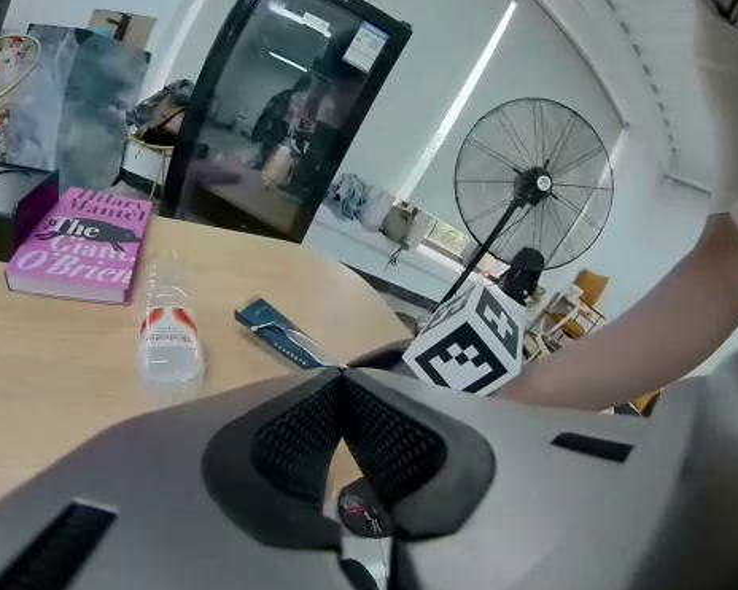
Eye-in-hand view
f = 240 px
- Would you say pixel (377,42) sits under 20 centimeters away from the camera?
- No.
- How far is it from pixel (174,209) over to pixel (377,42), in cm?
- 64.3 centimeters.
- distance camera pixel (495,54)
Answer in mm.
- 1059 millimeters.
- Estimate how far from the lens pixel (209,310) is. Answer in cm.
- 30.0 centimeters.
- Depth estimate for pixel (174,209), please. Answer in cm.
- 46.6 centimeters.
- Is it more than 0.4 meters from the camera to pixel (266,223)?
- Yes.
